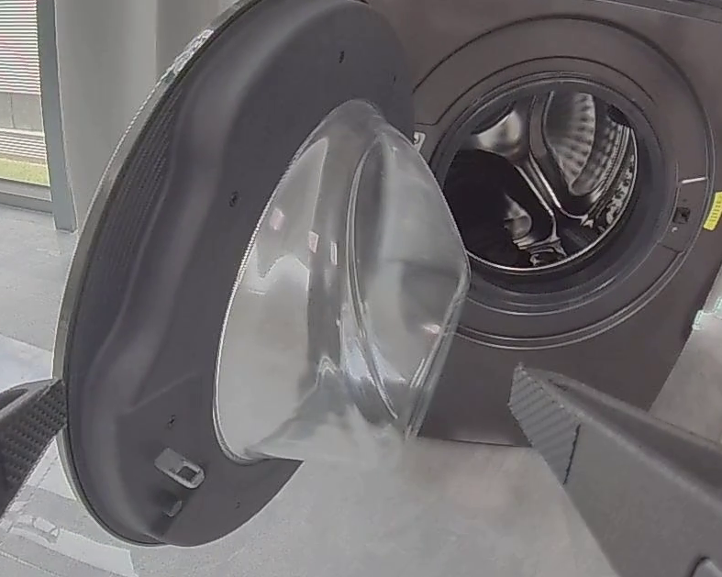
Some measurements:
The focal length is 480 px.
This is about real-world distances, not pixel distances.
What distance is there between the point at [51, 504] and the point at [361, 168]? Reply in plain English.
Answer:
Between the point at [51, 504] and the point at [361, 168], the distance is 673 mm.
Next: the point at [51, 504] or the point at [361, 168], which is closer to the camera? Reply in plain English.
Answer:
Of the two, the point at [51, 504] and the point at [361, 168], the one nearest the camera is the point at [361, 168].
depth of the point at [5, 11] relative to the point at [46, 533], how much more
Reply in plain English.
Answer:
Along the viewing axis, the point at [5, 11] lies beyond the point at [46, 533] by 385 mm.
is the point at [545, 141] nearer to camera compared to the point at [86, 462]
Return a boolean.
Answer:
false
